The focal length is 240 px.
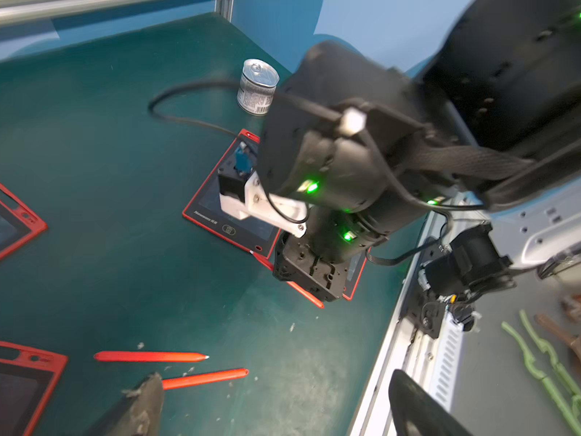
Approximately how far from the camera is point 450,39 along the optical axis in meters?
0.144

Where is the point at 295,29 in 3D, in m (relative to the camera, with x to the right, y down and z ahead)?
(0.007, -0.424, 0.627)

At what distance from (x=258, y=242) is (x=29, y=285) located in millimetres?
268

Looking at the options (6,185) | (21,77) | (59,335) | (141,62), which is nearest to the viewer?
(59,335)

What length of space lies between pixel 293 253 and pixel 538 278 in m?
0.701

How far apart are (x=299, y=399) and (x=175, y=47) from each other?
0.650 m

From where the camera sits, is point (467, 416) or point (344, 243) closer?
point (344, 243)

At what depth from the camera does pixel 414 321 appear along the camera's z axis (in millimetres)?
402

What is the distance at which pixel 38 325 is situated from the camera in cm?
22.8

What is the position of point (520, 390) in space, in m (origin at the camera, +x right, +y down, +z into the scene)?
(0.395, 0.276, 0.423)

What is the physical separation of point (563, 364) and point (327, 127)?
70.3 cm

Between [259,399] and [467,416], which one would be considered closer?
[259,399]

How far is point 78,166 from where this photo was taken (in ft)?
1.068

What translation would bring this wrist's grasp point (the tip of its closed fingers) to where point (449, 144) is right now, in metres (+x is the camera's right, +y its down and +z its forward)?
(0.079, -0.089, 0.030)

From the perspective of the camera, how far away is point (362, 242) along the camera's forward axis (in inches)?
7.81

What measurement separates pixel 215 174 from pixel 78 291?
0.773 feet

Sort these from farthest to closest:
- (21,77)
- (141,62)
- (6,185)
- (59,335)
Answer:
(141,62)
(21,77)
(6,185)
(59,335)

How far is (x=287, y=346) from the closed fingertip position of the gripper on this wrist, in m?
0.244

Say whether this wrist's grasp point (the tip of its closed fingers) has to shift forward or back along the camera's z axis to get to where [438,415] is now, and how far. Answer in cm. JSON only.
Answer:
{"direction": "back", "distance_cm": 2.4}

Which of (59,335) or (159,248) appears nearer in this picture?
(59,335)

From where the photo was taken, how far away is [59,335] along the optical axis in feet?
0.757

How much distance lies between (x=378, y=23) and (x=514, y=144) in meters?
0.559

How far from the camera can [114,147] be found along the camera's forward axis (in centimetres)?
36.0

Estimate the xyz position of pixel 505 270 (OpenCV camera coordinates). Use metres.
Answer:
(0.291, 0.068, 0.347)

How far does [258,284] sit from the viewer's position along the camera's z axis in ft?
1.112

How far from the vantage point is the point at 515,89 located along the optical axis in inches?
4.76

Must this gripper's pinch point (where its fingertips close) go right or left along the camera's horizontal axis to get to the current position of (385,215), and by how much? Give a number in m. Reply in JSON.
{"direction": "right", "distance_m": 0.071}
